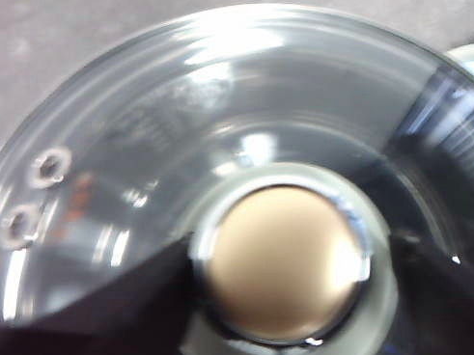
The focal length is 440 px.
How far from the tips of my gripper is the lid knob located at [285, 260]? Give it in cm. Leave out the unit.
1.8

